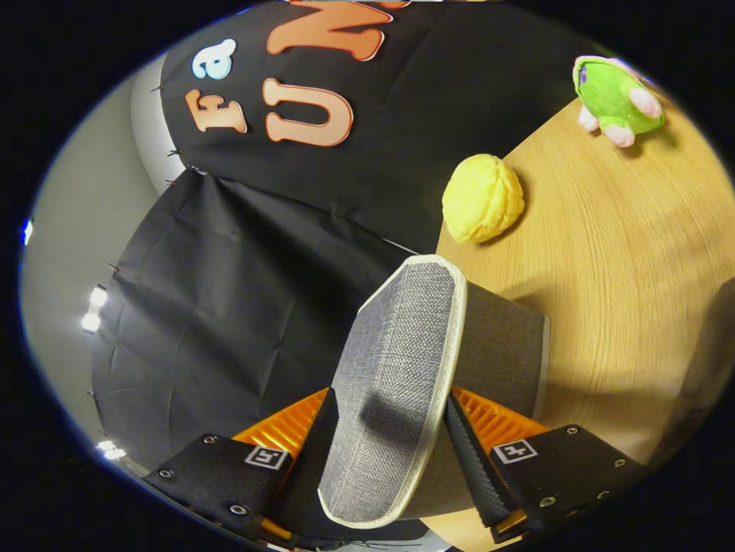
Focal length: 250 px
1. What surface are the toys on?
A light wooden table
2. Where along the depth axis is the point near <400, 360>, counting from the camera?
14.4 centimetres
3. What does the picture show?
A gripper is at a grey fabric box beside a wooden table with soft toys, in front of a black cloth backdrop with letters.
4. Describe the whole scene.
A gripper with two orange and black fingers is around a grey fabric box or bin with pale trim, by a light wooden table. A yellow lumpy soft object and a green and pink plush toy are on the table. Behind them hangs black fabric with large orange and blue letters on it.
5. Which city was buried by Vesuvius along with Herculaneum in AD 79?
Pompeii was buried by the eruption of Vesuvius in AD 79.
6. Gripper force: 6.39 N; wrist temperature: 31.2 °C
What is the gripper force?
6.39 N
